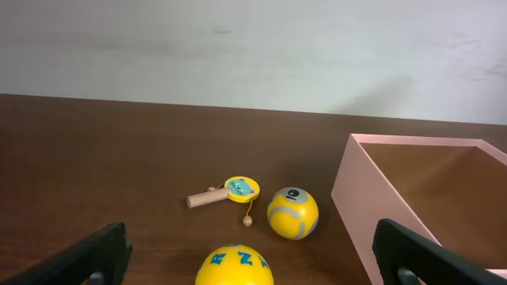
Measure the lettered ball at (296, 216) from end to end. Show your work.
Real span ≈ 5.6 cm
Endpoints: (274, 194), (311, 231)
Span in the image = sqrt((311 - 274)^2 + (231 - 194)^2) = 52 px
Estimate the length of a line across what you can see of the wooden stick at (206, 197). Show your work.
Real span ≈ 5.7 cm
Endpoints: (187, 202), (229, 192)
Span in the image = sqrt((229 - 187)^2 + (202 - 192)^2) = 43 px
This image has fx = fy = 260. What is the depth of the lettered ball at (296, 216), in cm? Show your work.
Depth = focal length * real span / span in the image = 260 * 5.6 / 52 = 28.0 cm
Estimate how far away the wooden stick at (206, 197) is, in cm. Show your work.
Depth = focal length * real span / span in the image = 260 * 5.7 / 43 = 34.5 cm
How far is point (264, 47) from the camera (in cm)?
55.3
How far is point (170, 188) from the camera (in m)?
0.357
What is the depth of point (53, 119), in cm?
48.8
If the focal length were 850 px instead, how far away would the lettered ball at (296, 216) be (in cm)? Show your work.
Depth = focal length * real span / span in the image = 850 * 5.6 / 52 = 91.5 cm
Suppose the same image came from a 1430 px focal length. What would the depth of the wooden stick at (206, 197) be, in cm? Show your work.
Depth = focal length * real span / span in the image = 1430 * 5.7 / 43 = 189.6 cm
